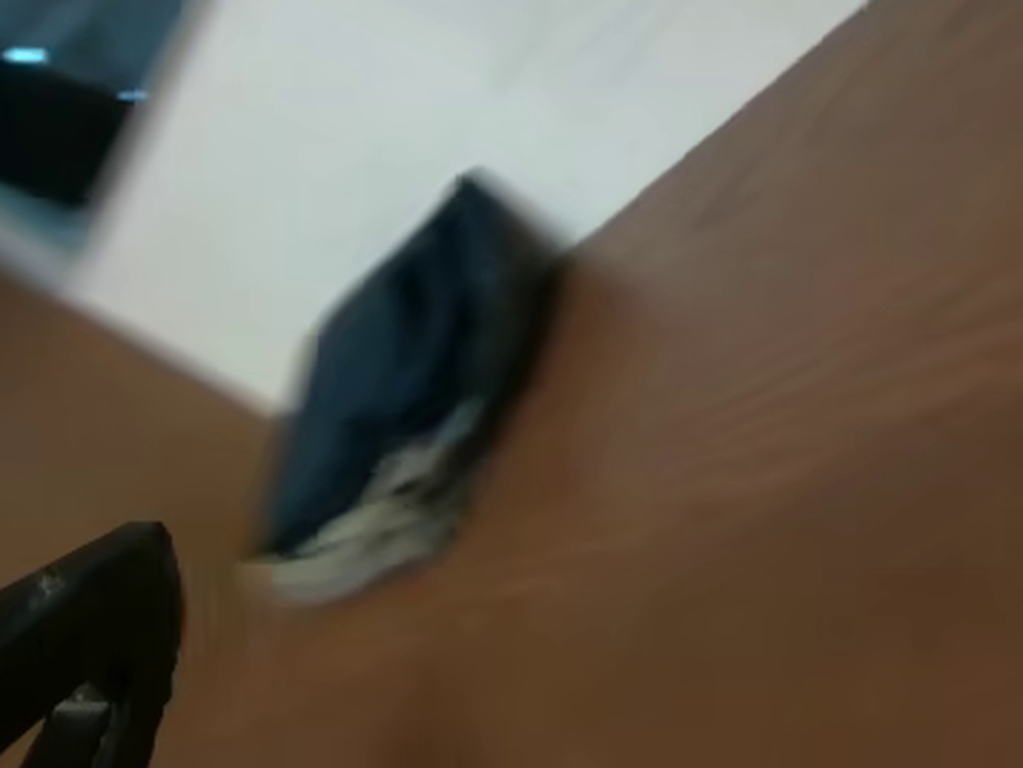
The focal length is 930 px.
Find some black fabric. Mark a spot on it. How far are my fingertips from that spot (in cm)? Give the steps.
Where the fingertips would meet: pixel (628, 592), depth ~ 9.5 cm
Black fabric: pixel (425, 345), depth ~ 71.1 cm
Forward = object depth - fingertip depth = 71.1 - 9.5 = 61.6 cm
Right of the fingertips ~ -15.6 cm
Down from the fingertips ~ 3.7 cm
Total distance = sqrt(forward**2 + right**2 + down**2) = sqrt(61.6**2 + (-15.6)**2 + 3.7**2) = 63.7 cm
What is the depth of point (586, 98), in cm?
68.7
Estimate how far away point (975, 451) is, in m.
0.304
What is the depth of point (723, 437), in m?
0.436
